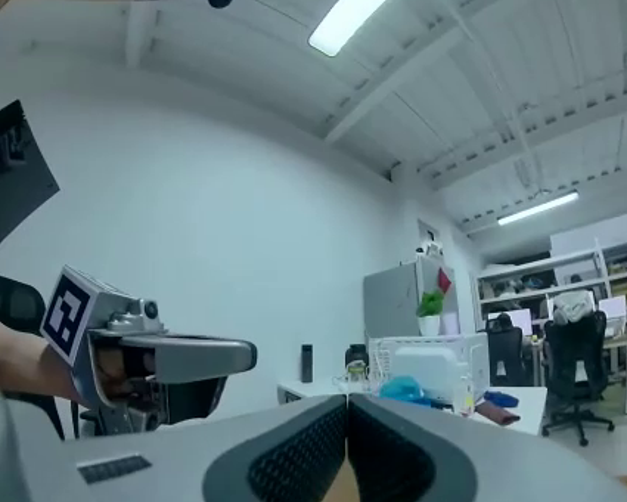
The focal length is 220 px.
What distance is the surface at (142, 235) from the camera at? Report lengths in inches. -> The camera is 40.4 in from the surface at (142, 235).
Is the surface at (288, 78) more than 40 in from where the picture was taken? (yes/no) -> Yes.
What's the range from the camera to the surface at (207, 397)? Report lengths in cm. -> Maybe 17.8 cm.
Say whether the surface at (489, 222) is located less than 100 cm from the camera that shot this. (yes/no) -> No.
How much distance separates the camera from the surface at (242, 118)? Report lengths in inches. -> About 61.2 in.
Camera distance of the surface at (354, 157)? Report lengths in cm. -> 211.4 cm.
